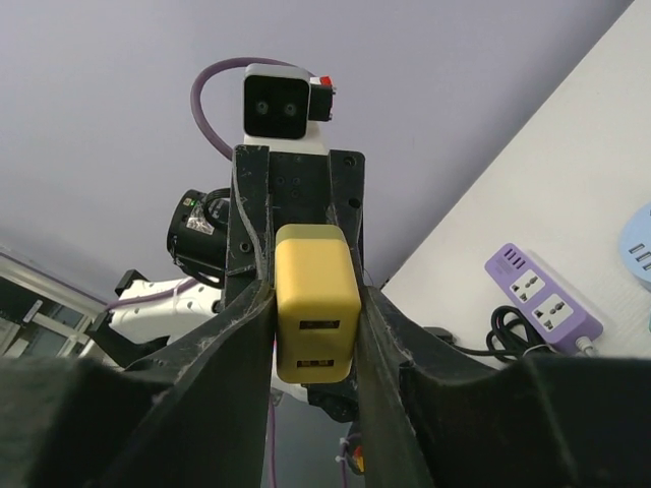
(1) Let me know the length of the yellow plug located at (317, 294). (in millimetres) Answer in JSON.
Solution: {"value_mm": 54}
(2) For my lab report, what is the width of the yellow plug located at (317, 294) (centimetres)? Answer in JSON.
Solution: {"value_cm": 2.4}
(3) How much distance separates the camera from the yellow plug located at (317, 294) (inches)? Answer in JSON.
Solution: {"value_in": 4.6}
